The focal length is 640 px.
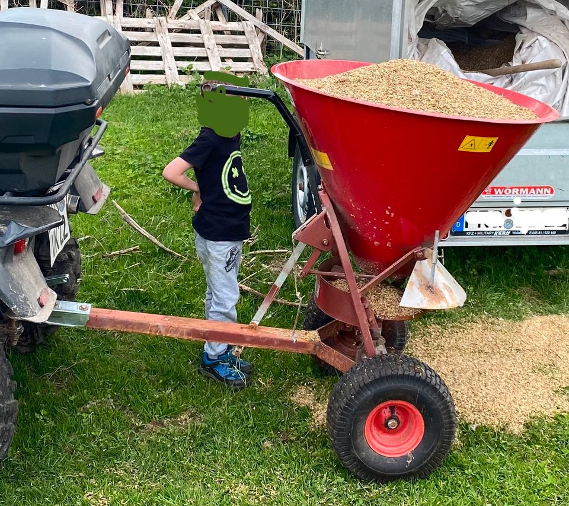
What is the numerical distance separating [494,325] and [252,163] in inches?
120

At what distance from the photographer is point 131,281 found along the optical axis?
408 cm

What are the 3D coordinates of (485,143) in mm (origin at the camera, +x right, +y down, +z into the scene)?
(704, -382, 2230)

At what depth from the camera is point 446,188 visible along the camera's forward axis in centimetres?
238

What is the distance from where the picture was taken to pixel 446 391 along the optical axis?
2.59 meters

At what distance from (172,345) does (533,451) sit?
1901mm

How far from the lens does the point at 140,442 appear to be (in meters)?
2.84

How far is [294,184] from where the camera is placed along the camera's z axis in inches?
194

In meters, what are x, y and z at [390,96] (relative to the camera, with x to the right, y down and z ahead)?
(0.40, -0.59, 2.39)

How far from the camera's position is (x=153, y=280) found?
13.5 ft

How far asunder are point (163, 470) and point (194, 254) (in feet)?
6.49

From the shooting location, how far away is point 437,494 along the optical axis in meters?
2.61

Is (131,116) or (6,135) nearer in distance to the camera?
(6,135)

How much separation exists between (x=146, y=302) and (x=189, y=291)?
0.90 ft

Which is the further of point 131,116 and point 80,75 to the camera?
point 131,116

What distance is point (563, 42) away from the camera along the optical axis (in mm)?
4746

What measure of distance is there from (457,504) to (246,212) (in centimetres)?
155

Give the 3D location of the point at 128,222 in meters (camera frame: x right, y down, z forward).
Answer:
(-1.12, -0.22, 4.55)

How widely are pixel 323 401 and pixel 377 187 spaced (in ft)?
4.03

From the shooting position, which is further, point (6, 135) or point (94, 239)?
point (94, 239)

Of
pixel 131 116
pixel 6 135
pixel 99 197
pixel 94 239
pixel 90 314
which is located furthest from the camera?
pixel 131 116

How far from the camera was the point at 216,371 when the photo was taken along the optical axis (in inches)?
127

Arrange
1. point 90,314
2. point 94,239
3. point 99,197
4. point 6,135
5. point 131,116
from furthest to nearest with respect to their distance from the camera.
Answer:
point 131,116, point 94,239, point 99,197, point 90,314, point 6,135
